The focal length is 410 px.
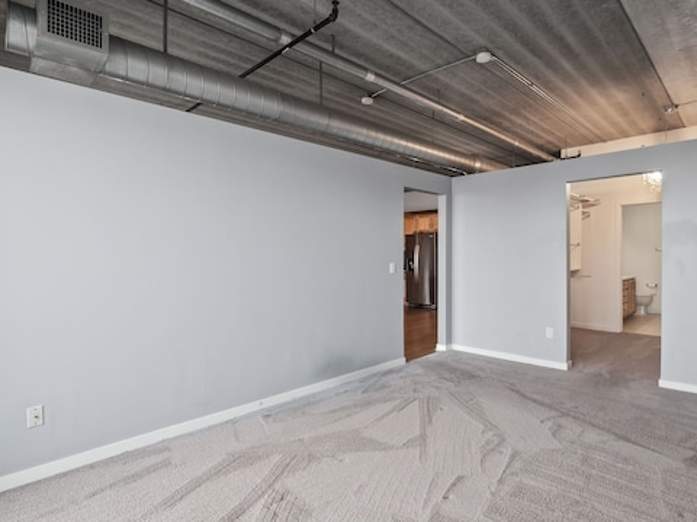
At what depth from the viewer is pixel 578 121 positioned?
16.3ft

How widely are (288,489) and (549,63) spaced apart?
3881 millimetres

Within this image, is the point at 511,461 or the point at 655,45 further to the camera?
the point at 655,45

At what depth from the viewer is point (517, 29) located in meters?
2.97

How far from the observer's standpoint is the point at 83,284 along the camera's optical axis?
2756 mm

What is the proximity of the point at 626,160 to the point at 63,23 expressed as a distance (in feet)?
14.9

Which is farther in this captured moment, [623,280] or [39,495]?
[623,280]

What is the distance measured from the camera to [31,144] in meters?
2.58

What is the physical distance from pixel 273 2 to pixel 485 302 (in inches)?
155

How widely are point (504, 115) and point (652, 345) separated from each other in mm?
3783

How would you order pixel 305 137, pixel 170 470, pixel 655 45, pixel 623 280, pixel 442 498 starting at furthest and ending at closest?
pixel 623 280 → pixel 305 137 → pixel 655 45 → pixel 170 470 → pixel 442 498

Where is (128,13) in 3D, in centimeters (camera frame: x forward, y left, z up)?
(305, 152, 174)

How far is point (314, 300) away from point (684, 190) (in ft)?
12.0

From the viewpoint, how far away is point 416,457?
2.55 meters

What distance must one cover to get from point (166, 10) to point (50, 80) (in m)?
0.81

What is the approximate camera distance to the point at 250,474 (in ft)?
8.08

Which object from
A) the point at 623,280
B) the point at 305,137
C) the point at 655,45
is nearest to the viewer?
the point at 655,45

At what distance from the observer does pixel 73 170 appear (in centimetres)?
271

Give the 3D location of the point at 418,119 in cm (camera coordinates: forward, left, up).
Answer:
(504, -90, 178)

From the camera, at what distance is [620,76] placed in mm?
3673

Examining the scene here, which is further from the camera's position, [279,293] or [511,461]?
[279,293]

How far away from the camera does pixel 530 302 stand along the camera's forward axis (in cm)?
465

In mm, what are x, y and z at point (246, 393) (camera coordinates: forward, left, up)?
(3458, 819, -1088)
